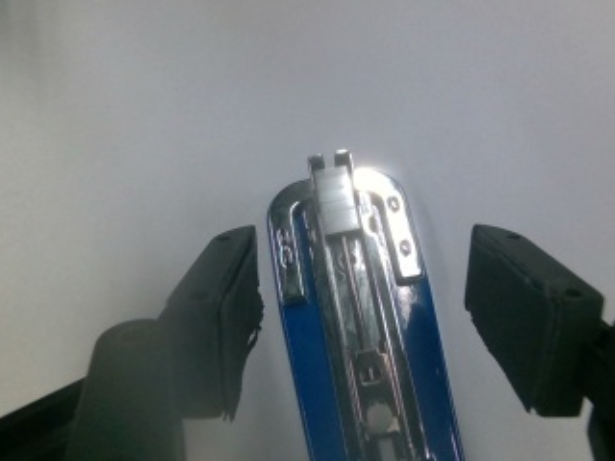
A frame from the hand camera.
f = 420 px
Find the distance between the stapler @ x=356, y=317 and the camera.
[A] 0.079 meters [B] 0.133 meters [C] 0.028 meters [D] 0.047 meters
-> B
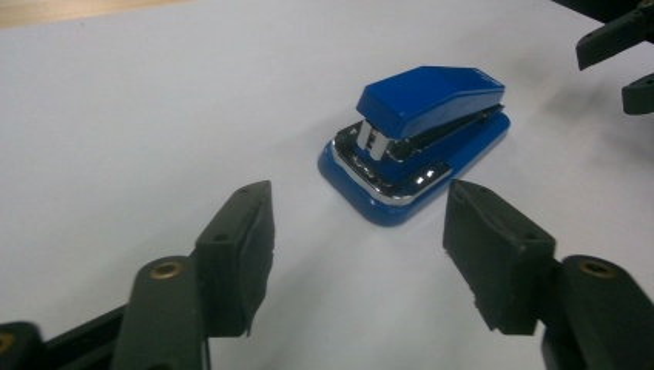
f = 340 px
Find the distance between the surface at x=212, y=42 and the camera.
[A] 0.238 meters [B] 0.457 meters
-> A
